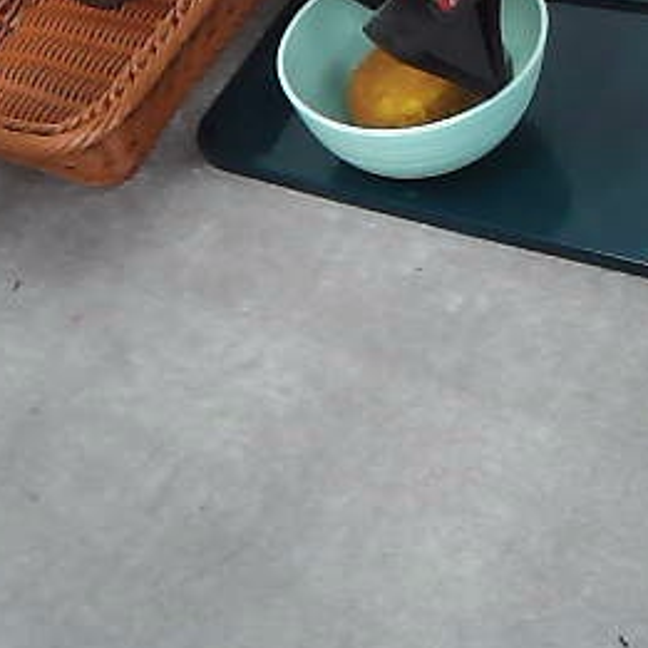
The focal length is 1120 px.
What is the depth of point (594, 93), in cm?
52.1
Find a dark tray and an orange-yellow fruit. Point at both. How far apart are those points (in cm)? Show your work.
Dark tray: pixel (639, 162), depth ≈ 48.8 cm
Orange-yellow fruit: pixel (391, 90), depth ≈ 49.4 cm
Offset in the image plane ≈ 11.2 cm
Depth offset = 49.4 - 48.8 = 0.6 cm
Straight-line distance = √(offset in the image plane² + depth offset²) = √(11.2² + 0.6²) = 11.2 cm
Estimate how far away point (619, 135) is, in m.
0.50
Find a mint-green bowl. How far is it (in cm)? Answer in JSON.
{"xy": [324, 45], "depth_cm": 52.5}
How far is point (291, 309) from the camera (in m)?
0.49
